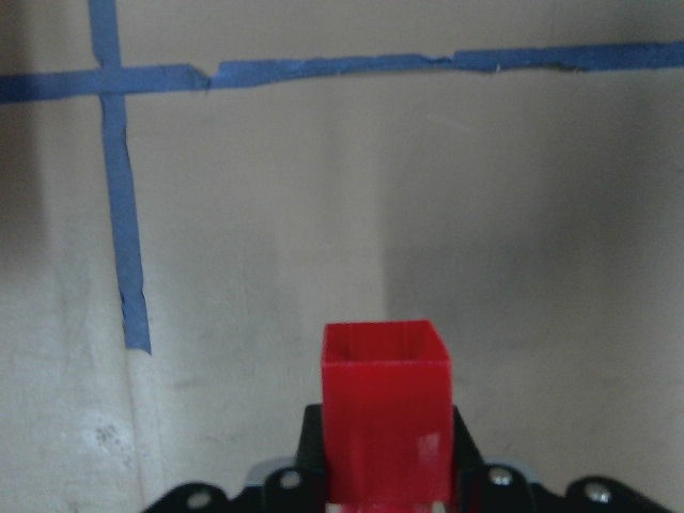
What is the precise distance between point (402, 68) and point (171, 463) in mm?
187

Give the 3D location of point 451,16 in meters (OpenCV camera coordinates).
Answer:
(0.041, -0.091, 0.189)

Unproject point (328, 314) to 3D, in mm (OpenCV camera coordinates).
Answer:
(-6, 24, 204)

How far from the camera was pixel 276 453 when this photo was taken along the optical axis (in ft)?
0.693

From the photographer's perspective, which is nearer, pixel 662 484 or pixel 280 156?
pixel 280 156

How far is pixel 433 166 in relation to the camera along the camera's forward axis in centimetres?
19.6

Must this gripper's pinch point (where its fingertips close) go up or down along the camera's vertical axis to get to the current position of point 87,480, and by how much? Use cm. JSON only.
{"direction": "down", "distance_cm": 3.8}

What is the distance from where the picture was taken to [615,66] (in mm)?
193

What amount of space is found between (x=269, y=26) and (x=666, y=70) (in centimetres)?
15.5

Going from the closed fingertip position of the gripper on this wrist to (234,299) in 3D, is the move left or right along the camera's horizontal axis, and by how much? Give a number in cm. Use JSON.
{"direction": "left", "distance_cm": 5.6}

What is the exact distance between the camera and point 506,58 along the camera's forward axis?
0.629 feet

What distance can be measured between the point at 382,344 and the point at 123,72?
5.64 inches

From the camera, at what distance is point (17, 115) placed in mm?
190

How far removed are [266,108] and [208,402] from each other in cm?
12.2

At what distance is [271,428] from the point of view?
0.210 metres

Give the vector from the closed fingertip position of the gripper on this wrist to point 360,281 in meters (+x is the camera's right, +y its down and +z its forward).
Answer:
(-0.005, -0.047, 0.042)

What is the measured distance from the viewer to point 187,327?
20.3 centimetres

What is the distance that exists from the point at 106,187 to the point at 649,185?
216mm

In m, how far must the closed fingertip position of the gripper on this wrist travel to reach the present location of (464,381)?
0.062

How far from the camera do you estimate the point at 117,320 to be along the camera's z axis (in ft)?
0.662

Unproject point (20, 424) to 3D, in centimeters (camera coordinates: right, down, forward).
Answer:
(-13.6, 7.1, 20.7)

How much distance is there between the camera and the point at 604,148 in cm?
19.7

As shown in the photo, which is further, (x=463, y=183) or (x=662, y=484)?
(x=662, y=484)

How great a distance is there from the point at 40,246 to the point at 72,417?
0.237ft
